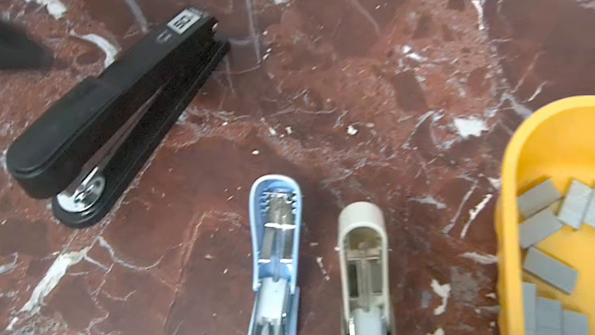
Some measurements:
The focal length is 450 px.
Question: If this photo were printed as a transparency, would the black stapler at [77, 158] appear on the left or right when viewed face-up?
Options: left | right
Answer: left

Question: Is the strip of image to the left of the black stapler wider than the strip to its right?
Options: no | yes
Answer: no

